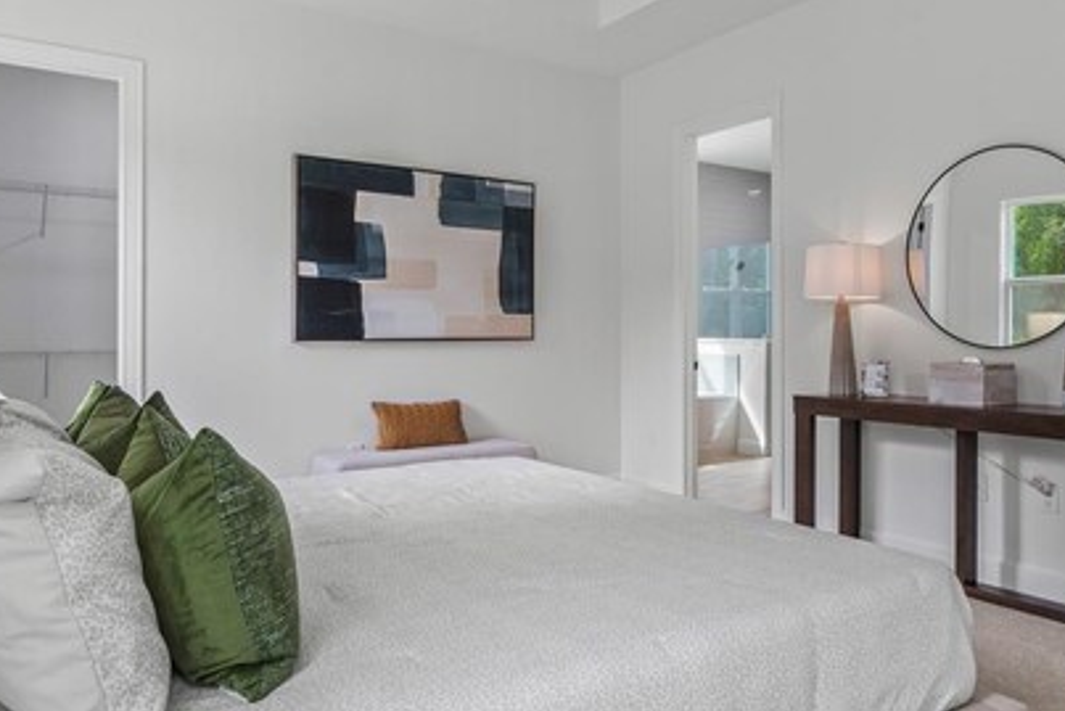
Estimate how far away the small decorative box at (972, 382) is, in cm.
344.7
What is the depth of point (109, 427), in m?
1.858
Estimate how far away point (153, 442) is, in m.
1.574
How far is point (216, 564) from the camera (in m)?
1.194
